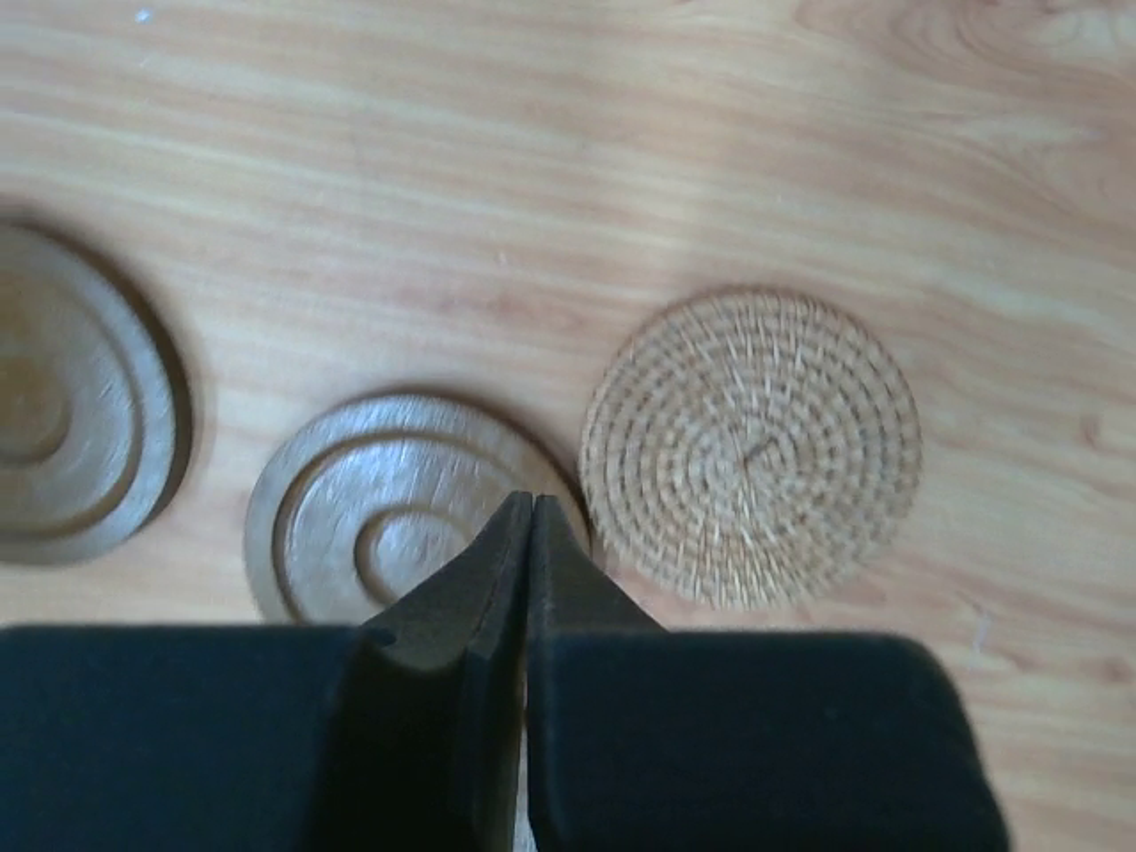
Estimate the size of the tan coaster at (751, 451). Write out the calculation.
Physical span ~ 9.8 cm
Opposite edges: (605, 377), (899, 520)
Apparent span = sqrt((899 - 605)**2 + (520 - 377)**2) = 327 px
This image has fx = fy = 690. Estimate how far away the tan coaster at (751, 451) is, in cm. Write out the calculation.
Depth = focal length * physical span / apparent span = 690 * 9.8 / 327 = 20.7 cm
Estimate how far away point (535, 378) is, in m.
0.21
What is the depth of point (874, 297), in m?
0.19
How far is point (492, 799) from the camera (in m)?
0.07
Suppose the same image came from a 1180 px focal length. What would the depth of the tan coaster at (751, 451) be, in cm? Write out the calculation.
Depth = focal length * physical span / apparent span = 1180 * 9.8 / 327 = 35.4 cm
